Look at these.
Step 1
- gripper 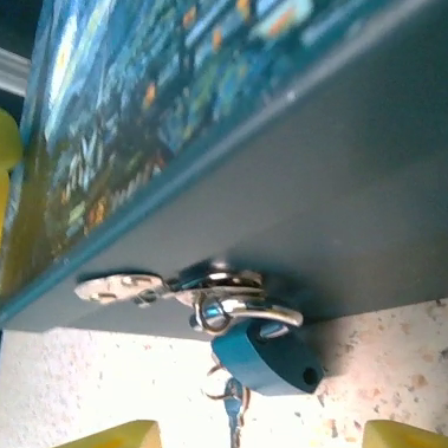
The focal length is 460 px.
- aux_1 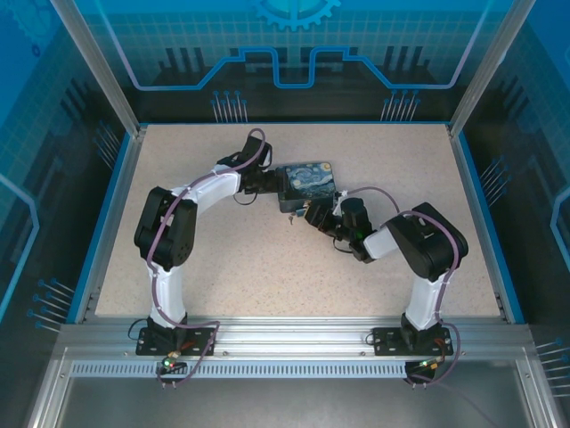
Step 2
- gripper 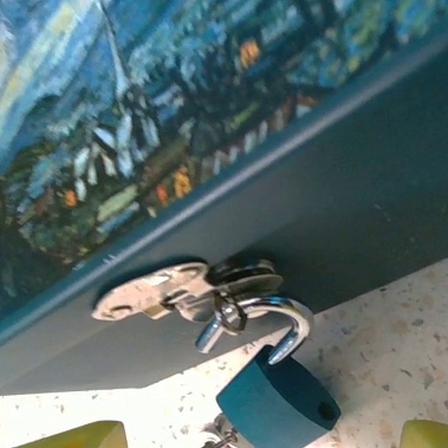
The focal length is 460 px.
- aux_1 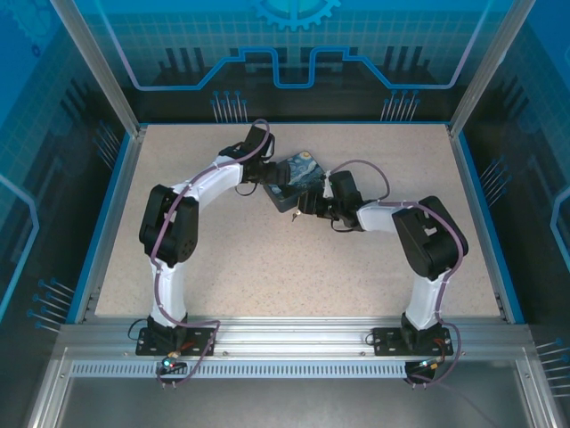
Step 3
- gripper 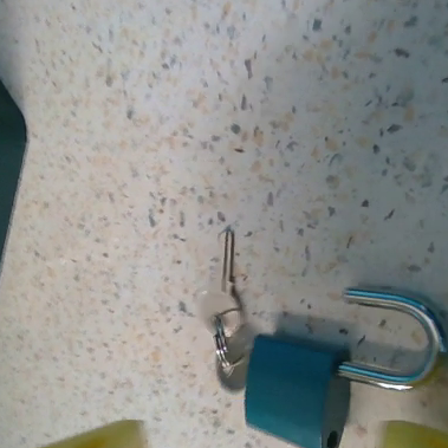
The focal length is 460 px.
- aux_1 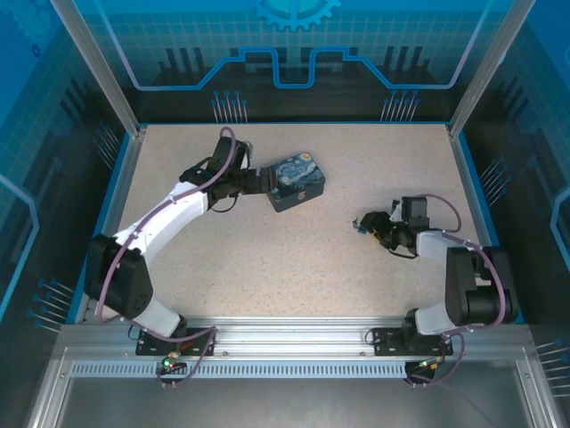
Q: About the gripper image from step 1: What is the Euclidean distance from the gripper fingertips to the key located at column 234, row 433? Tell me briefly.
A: About 6.4 centimetres.
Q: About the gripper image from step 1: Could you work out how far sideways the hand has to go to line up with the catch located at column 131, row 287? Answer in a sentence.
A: It comes to 2.2 centimetres to the left.
